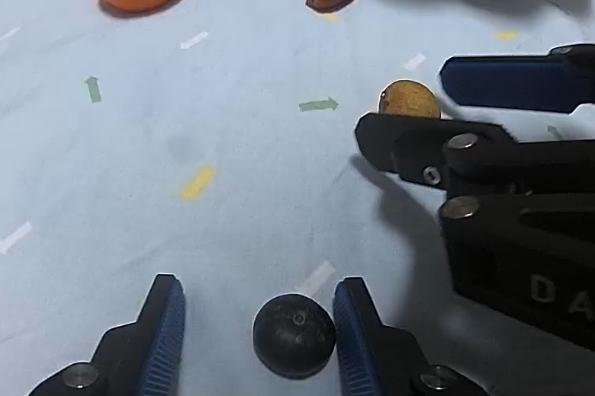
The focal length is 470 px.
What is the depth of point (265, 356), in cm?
11.0
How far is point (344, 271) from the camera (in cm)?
13.2
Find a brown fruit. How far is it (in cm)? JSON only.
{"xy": [408, 100], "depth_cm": 15.1}
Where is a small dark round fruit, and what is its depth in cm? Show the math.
Position in the image: (292, 336)
Edges: (254, 317), (331, 355)
Span in pixels = sqrt((331 - 254)**2 + (355 - 317)**2) = 86 px
Physical span ~ 2.1 cm
Distance = focal length * physical span / span in pixels = 470 * 2.1 / 86 = 11.5 cm
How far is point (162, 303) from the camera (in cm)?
10.7
